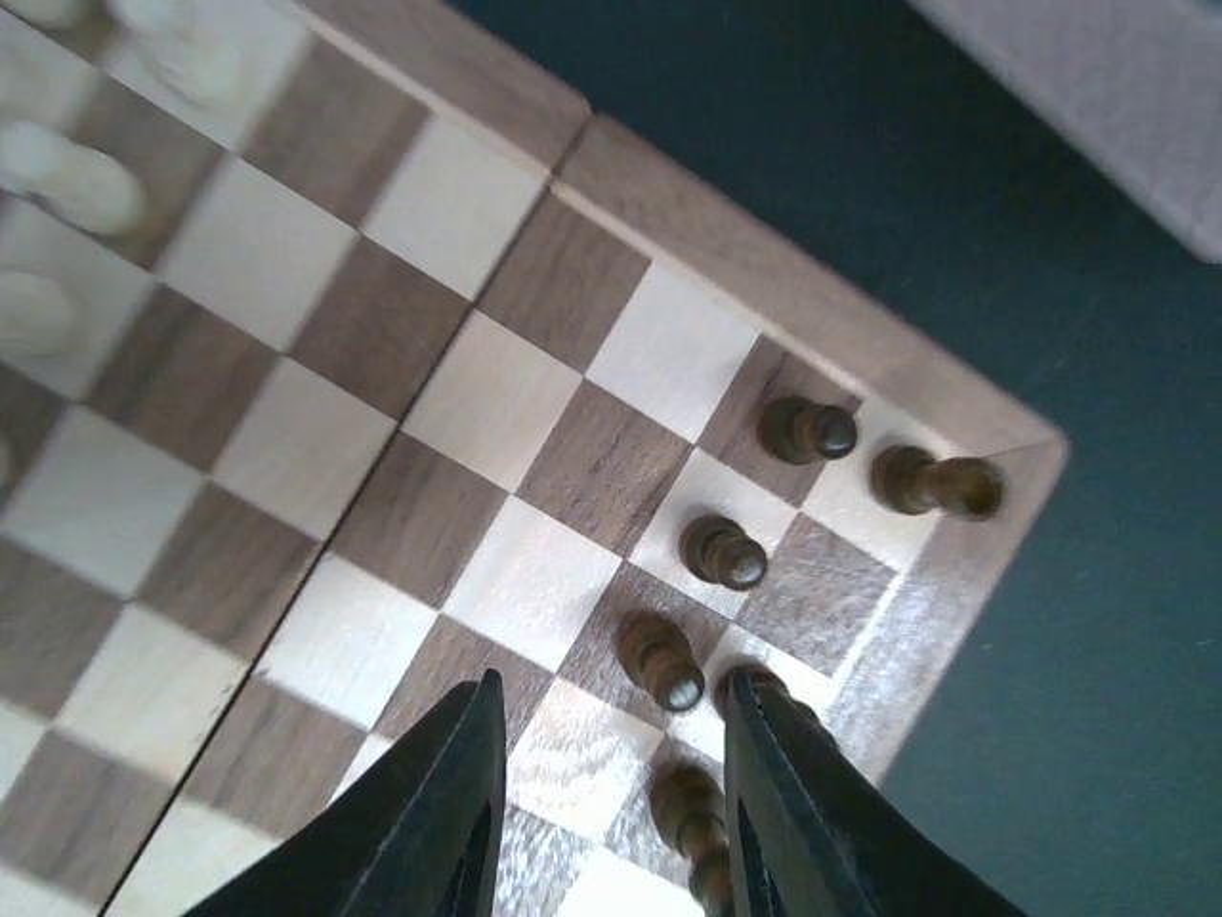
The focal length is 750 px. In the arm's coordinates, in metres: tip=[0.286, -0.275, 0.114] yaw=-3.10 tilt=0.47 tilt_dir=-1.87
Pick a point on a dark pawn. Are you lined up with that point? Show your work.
Dark pawn: at (718, 553)
Spot straight below the gripper: (565, 608)
Error right in the picture: about 0.029 m
Error up in the picture: about 0.015 m
Picture right, in the arm's axes = (cos(yaw), sin(yaw)) = (cos(-3.10), sin(-3.10)) = (-0.999, -0.042)
Picture up, in the arm's axes = (-sin(yaw), cos(yaw)) = (0.042, -0.999)
Move = error right * picture right + error up * picture up = 0.029 * (-0.999, -0.042) + 0.015 * (0.042, -0.999) = (-0.028, -0.016) m
New position = tip + move = (0.286, -0.275) + (-0.028, -0.016) = (0.258, -0.291) m
Length of the move = sqrt((-0.028)^2 + (-0.016)^2) = 0.032 m
Lined up (within 0.02 m)? 0.032 >= 0.02, so no
